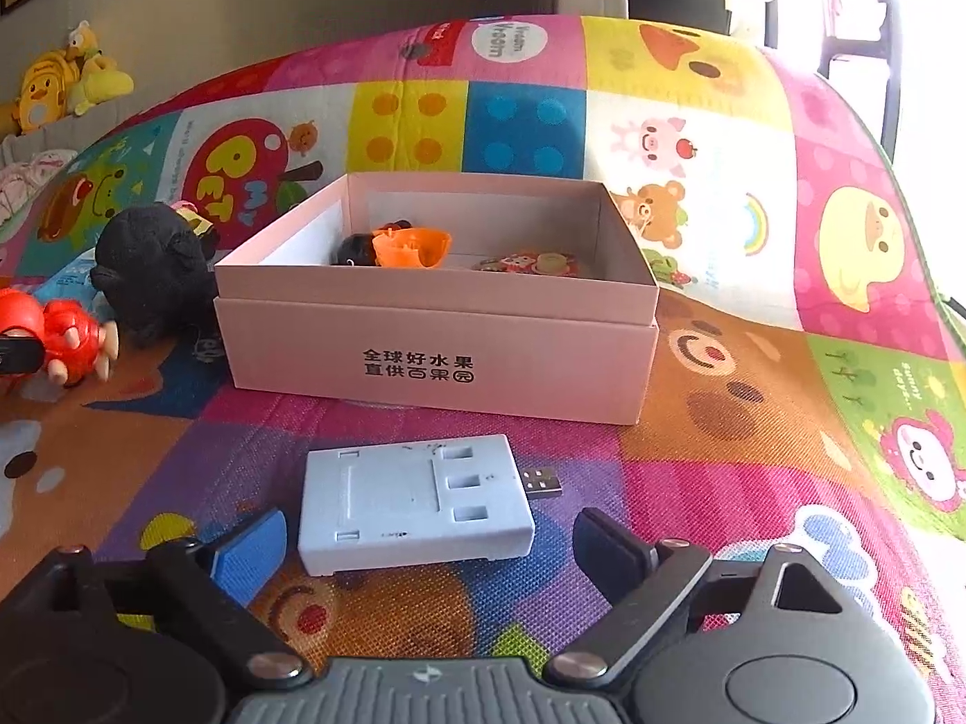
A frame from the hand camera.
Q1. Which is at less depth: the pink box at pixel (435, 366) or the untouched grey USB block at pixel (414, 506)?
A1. the untouched grey USB block

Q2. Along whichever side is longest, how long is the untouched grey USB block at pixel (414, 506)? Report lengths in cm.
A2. 7.6 centimetres

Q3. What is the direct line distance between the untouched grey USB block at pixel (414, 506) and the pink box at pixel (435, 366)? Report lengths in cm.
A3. 7.5 centimetres

